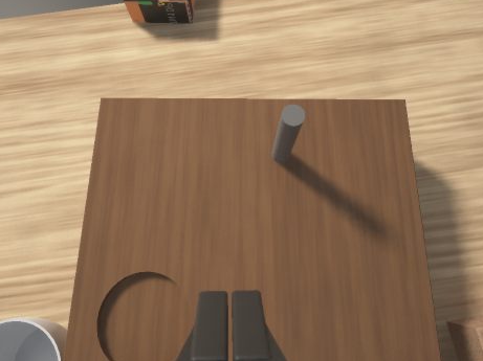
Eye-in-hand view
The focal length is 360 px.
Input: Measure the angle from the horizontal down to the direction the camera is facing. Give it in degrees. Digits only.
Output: 76
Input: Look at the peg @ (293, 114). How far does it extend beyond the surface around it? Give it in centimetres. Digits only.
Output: 5.2
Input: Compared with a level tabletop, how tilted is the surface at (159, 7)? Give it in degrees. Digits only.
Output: 90
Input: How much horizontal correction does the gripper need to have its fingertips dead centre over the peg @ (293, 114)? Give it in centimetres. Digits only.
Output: 7.2
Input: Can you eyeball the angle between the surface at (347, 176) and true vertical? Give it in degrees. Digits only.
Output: 90
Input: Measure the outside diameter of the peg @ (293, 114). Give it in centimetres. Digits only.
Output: 0.9
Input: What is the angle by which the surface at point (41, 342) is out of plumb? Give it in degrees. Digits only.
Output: 90
